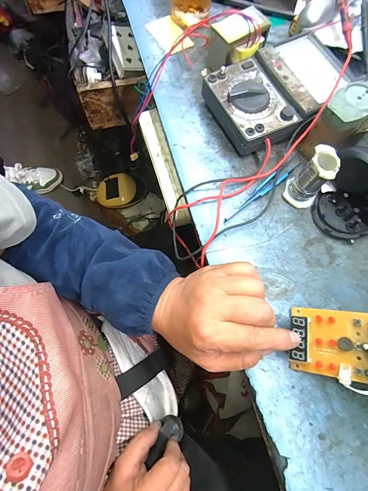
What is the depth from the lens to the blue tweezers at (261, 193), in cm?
33.9
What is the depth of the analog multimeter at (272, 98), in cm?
35.7
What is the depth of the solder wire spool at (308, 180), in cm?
31.1
